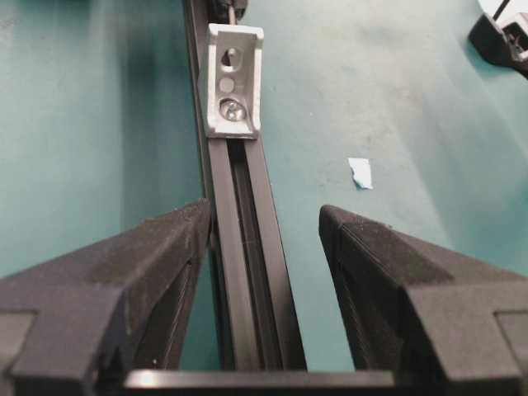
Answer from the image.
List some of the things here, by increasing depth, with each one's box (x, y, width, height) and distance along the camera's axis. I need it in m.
- silver metal corner bracket: [199, 24, 65, 115], 0.188 m
- white paper scrap: [348, 158, 25, 32], 0.240 m
- black plastic part: [469, 14, 59, 64], 0.319 m

